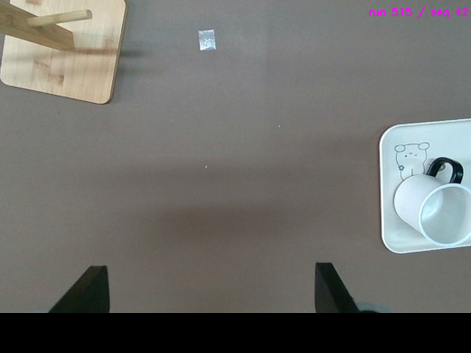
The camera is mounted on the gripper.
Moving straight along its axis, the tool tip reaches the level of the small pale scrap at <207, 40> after 38 cm.
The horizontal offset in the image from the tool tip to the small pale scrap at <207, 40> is 3 cm left.
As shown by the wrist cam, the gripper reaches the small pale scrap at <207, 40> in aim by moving up.
